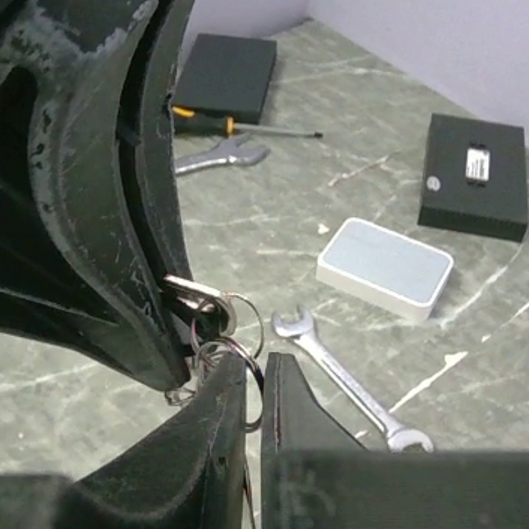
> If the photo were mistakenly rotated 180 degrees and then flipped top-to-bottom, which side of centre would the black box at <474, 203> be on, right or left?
left
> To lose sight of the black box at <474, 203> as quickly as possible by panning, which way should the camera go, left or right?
left
